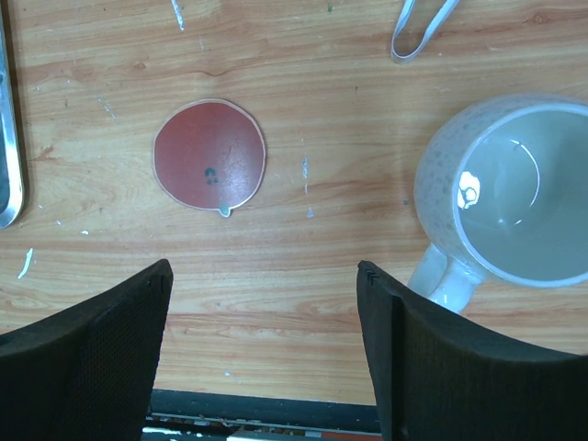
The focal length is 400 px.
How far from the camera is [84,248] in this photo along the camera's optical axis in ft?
1.059

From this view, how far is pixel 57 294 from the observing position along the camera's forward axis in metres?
0.336

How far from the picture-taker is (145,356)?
11.7cm

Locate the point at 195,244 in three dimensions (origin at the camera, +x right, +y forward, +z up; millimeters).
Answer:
(-76, 302, -19)

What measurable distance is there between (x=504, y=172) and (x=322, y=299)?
14.7 centimetres

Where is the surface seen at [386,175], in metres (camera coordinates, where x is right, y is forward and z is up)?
(0.061, 0.266, 0.030)

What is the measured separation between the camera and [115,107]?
11.62 inches

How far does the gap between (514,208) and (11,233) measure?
15.54 inches

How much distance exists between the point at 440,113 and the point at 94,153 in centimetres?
25.7

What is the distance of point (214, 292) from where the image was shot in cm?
30.6

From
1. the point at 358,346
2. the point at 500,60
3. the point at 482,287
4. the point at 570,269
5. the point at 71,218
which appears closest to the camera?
the point at 570,269

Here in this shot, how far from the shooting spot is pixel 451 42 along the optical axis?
0.244 meters

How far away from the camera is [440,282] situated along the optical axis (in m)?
0.196

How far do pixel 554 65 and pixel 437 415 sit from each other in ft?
0.794

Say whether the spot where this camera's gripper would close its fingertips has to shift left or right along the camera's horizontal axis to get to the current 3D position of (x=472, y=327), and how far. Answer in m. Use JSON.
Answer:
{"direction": "right", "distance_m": 0.050}

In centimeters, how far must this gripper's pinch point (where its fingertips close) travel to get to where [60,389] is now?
8.5

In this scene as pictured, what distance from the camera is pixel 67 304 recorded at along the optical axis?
33.6cm

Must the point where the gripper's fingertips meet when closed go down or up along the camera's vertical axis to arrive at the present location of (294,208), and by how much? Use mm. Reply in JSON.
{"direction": "up", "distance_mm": 27}

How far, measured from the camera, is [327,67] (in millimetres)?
261

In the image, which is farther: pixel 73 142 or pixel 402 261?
pixel 73 142

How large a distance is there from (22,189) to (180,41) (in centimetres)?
17.9

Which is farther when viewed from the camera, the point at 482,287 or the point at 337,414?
the point at 337,414

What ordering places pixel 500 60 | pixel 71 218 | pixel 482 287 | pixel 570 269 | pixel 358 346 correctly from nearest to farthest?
pixel 570 269 → pixel 500 60 → pixel 482 287 → pixel 358 346 → pixel 71 218

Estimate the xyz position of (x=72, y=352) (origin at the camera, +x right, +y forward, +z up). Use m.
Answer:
(-0.044, 0.076, -0.026)

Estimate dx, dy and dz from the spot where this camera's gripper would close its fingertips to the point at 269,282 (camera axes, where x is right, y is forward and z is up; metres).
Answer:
(-0.008, 0.146, -0.028)

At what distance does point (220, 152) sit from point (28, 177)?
17.4 cm

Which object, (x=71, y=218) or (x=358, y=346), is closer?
(x=358, y=346)
